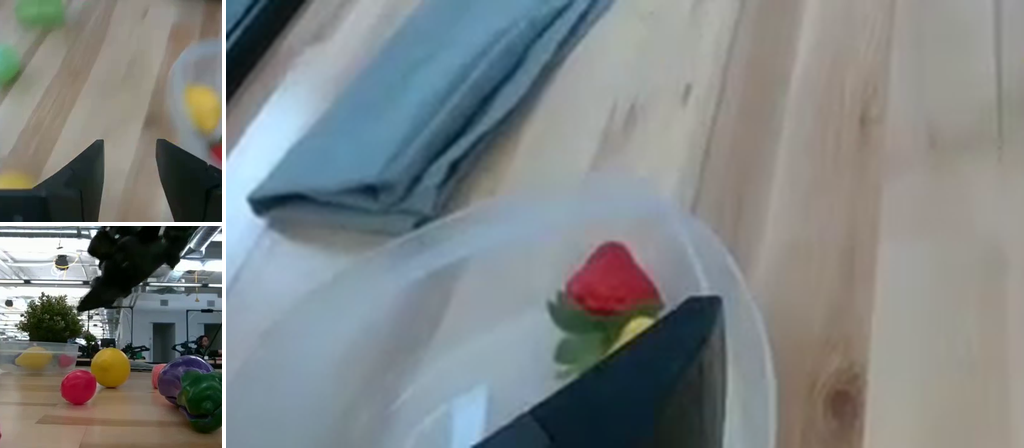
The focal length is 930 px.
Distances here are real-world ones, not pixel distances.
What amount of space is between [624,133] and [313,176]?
0.144 metres

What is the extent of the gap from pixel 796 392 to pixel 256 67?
447mm

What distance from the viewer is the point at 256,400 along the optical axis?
1.339 feet

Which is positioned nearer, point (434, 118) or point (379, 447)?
point (379, 447)

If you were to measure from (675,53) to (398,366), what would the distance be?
0.186 meters

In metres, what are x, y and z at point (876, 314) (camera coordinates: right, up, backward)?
(0.084, -0.030, -0.303)

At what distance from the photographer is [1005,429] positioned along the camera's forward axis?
0.259m

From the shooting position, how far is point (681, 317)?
0.327 ft

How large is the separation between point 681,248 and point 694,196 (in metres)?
0.074

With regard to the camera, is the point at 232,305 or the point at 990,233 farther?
the point at 232,305

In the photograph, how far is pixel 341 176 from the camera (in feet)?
1.449

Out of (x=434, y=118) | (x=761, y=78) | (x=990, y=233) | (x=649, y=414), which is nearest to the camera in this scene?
(x=649, y=414)

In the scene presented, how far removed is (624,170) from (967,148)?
0.484 ft

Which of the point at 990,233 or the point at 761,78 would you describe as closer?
the point at 990,233

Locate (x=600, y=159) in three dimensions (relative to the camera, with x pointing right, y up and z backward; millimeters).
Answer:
(-9, 29, -419)

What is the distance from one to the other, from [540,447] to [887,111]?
318 mm

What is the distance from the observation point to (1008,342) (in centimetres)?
27.5

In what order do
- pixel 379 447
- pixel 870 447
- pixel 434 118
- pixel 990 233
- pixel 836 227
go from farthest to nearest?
pixel 434 118
pixel 379 447
pixel 836 227
pixel 990 233
pixel 870 447

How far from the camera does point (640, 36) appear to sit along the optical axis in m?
0.471

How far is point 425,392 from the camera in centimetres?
37.0

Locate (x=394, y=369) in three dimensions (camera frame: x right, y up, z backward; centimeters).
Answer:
(-8.7, -5.5, -38.7)

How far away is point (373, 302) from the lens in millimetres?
418

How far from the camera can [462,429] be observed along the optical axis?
348 millimetres
